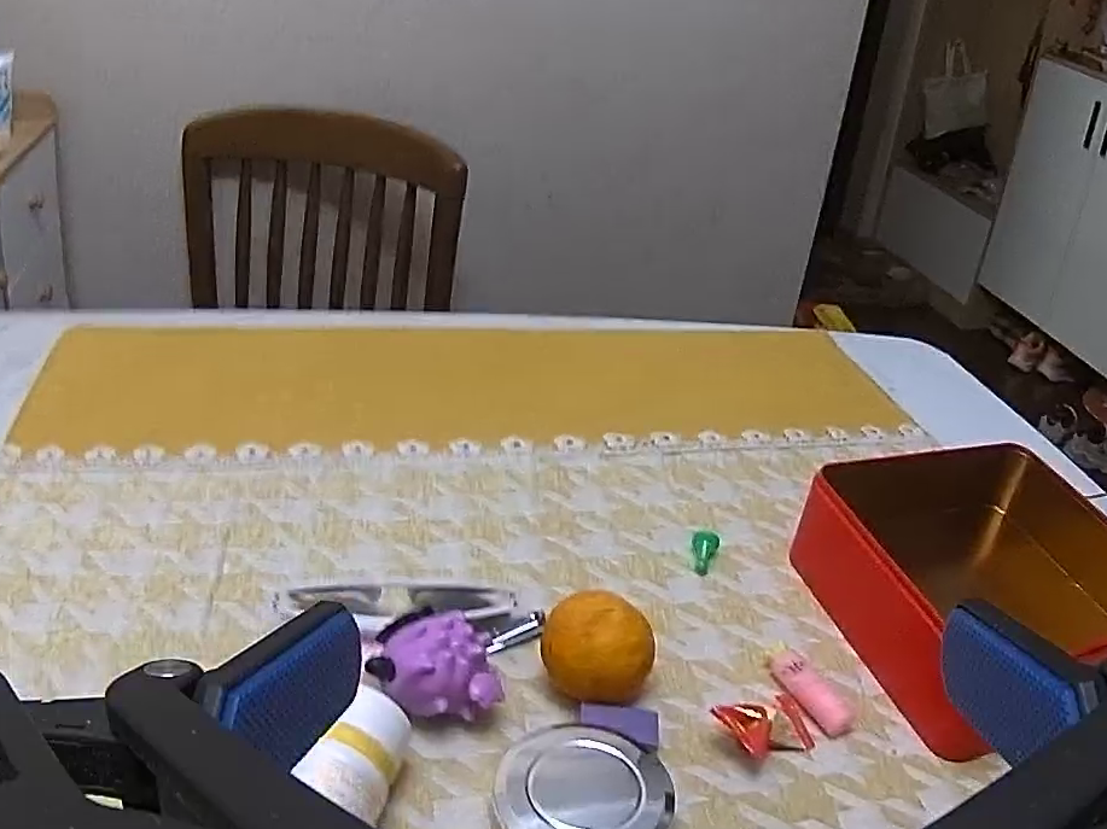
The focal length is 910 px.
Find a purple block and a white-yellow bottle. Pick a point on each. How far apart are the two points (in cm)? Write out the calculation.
Purple block: at (622, 723), depth ≈ 39.7 cm
White-yellow bottle: at (356, 753), depth ≈ 32.2 cm
Offset across the image ≈ 10.3 cm
Depth offset = 39.7 - 32.2 = 7.5 cm
Distance = sqrt(offset across the image^2 + depth offset^2) = sqrt(10.3^2 + 7.5^2) = 12.7 cm
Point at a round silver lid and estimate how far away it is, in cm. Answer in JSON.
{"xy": [581, 794], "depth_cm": 34.7}
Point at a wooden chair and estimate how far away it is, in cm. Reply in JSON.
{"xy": [321, 223], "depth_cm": 127.1}
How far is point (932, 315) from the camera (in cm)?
304.6
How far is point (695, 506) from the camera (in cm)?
58.3
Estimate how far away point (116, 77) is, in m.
1.09
